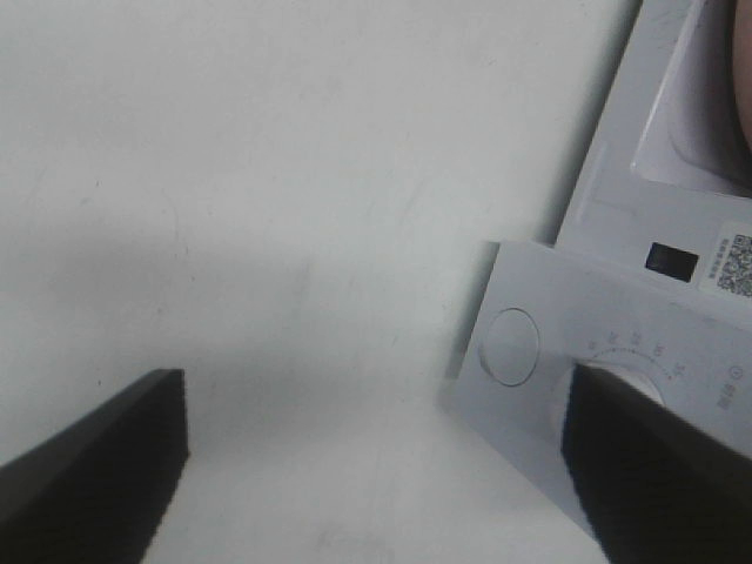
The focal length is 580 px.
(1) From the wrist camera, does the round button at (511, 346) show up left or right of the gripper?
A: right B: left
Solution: A
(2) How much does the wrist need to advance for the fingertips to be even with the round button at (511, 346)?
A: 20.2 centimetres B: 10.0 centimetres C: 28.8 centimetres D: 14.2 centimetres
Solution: D
